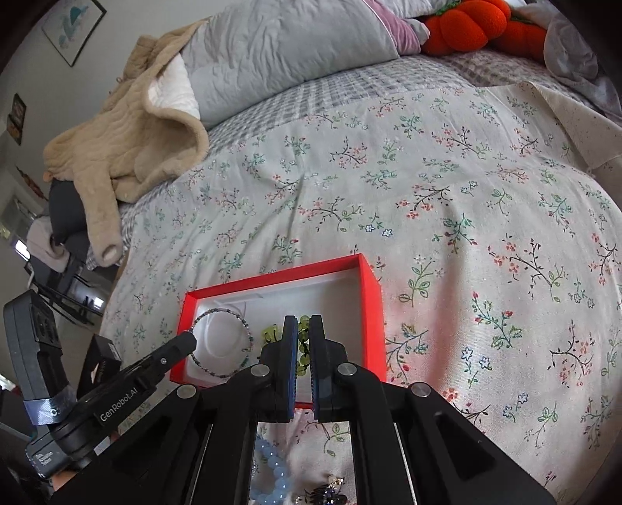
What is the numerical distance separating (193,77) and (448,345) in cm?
85.5

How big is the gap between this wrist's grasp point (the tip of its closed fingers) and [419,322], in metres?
0.092

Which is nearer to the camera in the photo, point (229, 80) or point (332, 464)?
point (332, 464)

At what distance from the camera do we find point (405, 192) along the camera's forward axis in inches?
8.80

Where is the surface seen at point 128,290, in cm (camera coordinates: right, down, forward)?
(-38.6, 6.2, 41.7)

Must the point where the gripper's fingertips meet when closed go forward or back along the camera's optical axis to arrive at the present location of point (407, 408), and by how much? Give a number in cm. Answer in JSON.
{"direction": "back", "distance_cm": 7.0}

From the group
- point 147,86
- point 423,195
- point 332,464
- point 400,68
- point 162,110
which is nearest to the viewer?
point 332,464

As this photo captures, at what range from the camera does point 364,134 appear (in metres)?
0.298

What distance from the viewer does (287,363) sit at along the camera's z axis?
81mm

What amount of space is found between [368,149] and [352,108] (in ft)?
0.262

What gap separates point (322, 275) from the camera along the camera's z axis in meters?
0.166

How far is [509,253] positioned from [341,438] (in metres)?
0.198

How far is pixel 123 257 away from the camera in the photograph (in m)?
0.691

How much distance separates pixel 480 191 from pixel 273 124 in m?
0.353

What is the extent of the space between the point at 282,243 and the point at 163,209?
16.07 inches

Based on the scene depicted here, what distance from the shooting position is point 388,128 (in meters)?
0.281

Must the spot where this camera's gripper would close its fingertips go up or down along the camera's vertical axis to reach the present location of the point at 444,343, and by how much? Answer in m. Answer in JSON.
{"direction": "down", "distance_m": 0.021}

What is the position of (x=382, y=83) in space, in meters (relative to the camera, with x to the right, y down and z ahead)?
(0.140, -0.323, 0.324)

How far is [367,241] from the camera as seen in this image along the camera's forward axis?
21.3cm

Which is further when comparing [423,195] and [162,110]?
[162,110]

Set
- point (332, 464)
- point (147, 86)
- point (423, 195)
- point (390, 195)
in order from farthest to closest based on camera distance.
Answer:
point (147, 86) > point (390, 195) > point (423, 195) > point (332, 464)

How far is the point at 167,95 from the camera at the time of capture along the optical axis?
1.585 ft

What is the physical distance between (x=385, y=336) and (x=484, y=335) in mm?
78

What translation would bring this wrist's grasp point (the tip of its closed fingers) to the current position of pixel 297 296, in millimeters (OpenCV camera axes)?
(-6, -11, 47)

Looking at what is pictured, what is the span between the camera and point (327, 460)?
132mm

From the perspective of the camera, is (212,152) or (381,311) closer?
(381,311)

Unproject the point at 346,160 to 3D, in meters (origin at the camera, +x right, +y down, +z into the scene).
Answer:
(0.060, -0.145, 0.315)
